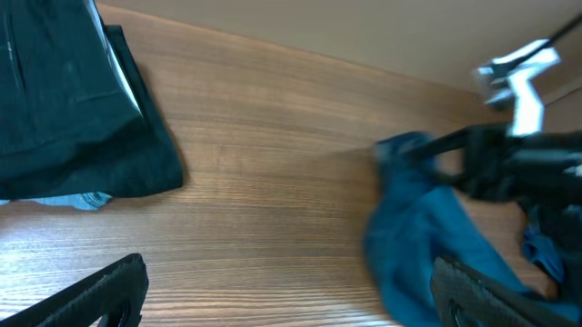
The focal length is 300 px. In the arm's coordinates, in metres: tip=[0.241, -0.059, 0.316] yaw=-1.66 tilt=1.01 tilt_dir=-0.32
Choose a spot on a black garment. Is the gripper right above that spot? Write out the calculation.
Black garment: at (84, 145)
Where the gripper would land: (200, 313)
Gap right in the image ~ -0.160 m
Gap up in the image ~ 0.162 m
Image right, in the arm's axes = (cos(yaw), sin(yaw)) = (cos(-1.66), sin(-1.66)) = (-0.089, -0.996)
Image up, in the arm's axes = (-sin(yaw), cos(yaw)) = (0.996, -0.089)
Move = gap right * image right + gap up * image up = -0.160 * (-0.089, -0.996) + 0.162 * (0.996, -0.089) = (0.176, 0.145) m
Target = tip + move = (0.241, -0.059) + (0.176, 0.145) = (0.417, 0.086) m
Distance to move = sqrt(0.176**2 + 0.145**2) = 0.228 m
Lined up (within 0.02 m)? 0.228 >= 0.02, so no
